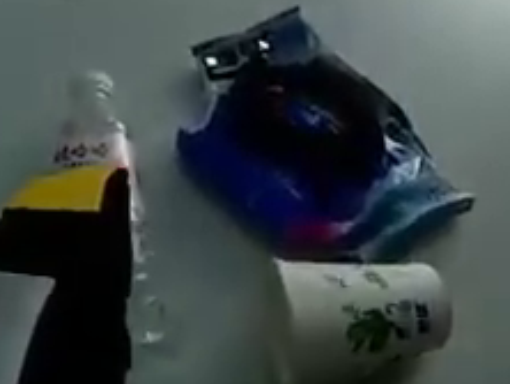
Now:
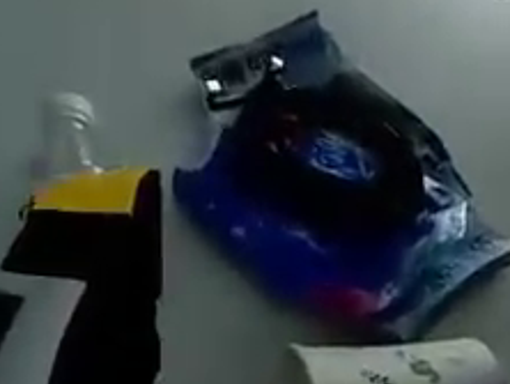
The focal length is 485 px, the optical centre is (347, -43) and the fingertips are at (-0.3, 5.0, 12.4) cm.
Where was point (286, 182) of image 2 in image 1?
[270, 138]
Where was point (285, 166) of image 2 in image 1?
[269, 125]
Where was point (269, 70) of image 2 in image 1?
[258, 50]
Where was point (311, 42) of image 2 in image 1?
[293, 31]
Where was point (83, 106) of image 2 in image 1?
[106, 81]
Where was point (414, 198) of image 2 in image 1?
[375, 153]
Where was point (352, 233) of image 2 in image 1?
[323, 178]
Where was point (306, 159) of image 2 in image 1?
[288, 121]
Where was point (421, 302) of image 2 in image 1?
[379, 233]
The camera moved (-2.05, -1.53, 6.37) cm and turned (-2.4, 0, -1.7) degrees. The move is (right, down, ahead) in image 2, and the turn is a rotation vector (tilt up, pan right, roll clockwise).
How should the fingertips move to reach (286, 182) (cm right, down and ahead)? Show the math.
Same point in image 1: (270, 138)
Lens distortion: too large to triangulate
Depth by eye ≈ 21.9 cm
Right of the camera ≈ -3.0 cm
Down from the camera ≈ 11.1 cm
Offset = (right, down, depth) − fingertips = (-3.0, 11.1, 21.9) − (-0.3, 5.0, 12.4) = (-2.7, 6.1, 9.5) cm
Between the fingers? no
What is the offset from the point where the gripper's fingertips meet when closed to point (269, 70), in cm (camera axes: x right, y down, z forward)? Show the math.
Same point in image 1: (258, 50)
Lens distortion: small
With the camera's turn undone = (258, 50) rotated by (2.4, 0, 1.7) degrees = (256, 26)
Parallax in y = 26 − 70 = -44 px
Pixels from centre = 26 − (-43) = 69 px
Depth = (focal length × move down − pixels from centre × move ahead) ÷ parallax = (485 × (-1.53) − 69 × 6.37) ÷ (-44) = (-742.05 − 439.53) ÷ (-44) = -1181.58 ÷ (-44) = 26.9 cm
Right of the camera ≈ -4.4 cm
Down from the camera ≈ 6.4 cm
Offset = (right, down, depth) − fingertips = (-4.4, 6.4, 26.9) − (-0.3, 5.0, 12.4) = (-4.1, 1.4, 14.5) cm
Between the fingers? no
